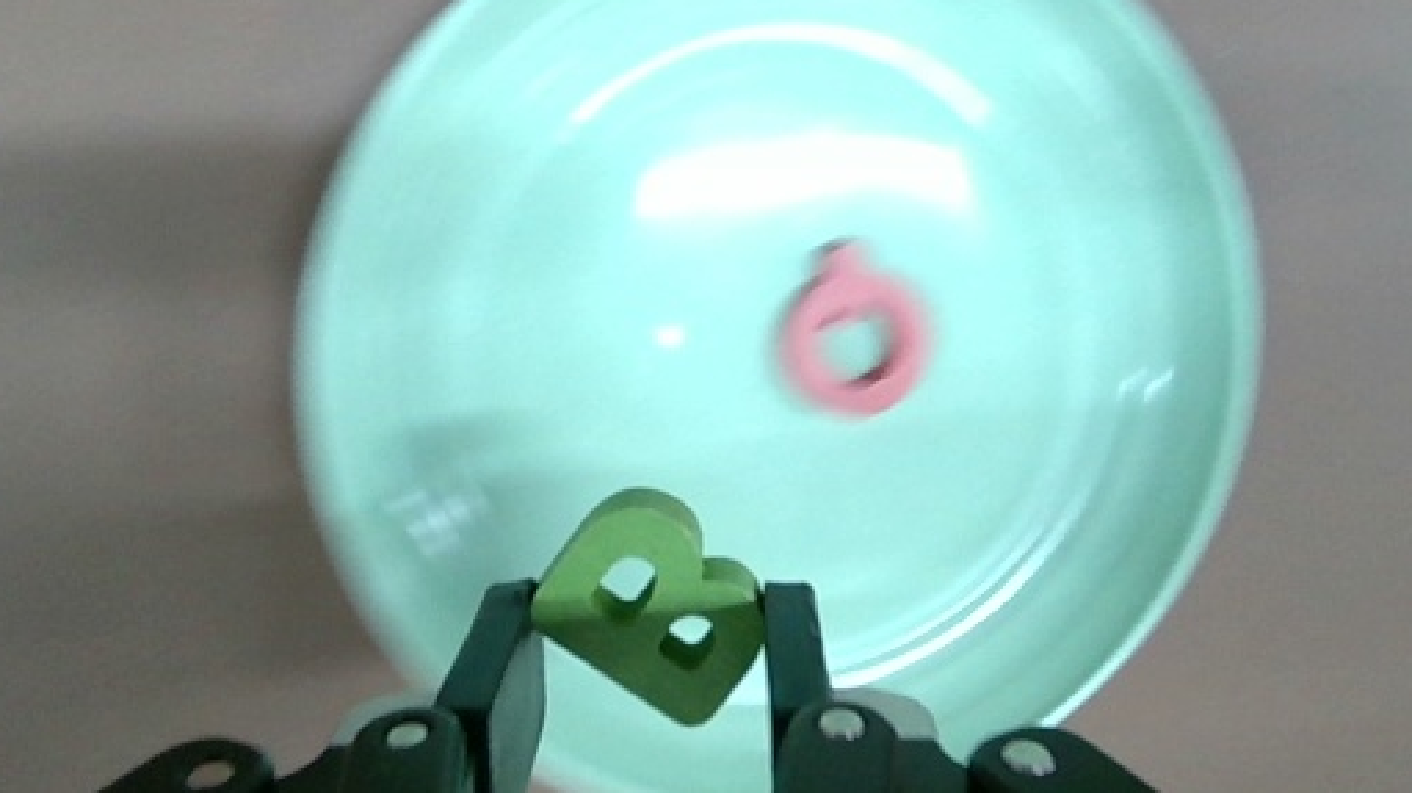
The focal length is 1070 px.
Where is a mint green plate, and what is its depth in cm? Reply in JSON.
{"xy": [758, 64], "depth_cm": 22.4}
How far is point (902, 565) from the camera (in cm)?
23.7
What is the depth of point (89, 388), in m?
0.210
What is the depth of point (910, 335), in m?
0.233
